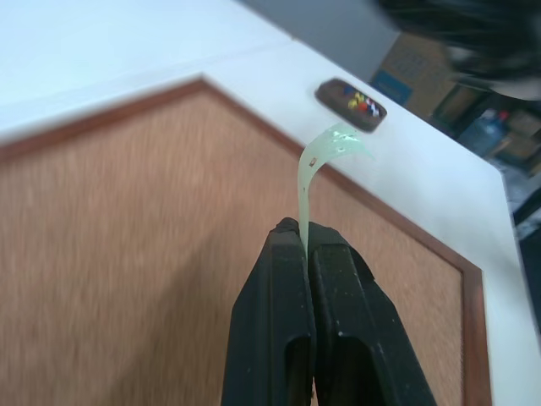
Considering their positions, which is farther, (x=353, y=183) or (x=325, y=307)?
(x=353, y=183)

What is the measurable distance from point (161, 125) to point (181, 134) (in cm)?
1.5

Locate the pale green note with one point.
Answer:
(325,156)

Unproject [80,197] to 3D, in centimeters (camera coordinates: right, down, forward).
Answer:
(-9.8, -0.4, 17.1)

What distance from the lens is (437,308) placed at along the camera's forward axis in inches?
8.82

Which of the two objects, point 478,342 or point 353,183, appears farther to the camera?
point 353,183

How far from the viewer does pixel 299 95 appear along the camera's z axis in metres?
0.42

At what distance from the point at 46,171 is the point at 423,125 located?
1.717 ft

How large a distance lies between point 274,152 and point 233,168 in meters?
0.05

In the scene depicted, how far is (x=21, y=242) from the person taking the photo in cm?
14.4

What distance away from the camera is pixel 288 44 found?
1.816ft

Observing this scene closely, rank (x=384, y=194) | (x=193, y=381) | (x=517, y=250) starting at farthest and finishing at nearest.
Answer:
(x=517, y=250) > (x=384, y=194) > (x=193, y=381)

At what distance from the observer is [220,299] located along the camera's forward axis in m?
0.16

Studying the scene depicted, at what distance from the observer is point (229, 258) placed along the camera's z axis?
0.18 metres

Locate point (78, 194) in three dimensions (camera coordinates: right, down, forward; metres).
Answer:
(-0.100, -0.006, 0.172)

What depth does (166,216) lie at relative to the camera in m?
0.18

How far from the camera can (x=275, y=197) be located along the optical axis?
0.24m

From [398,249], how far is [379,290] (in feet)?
0.66
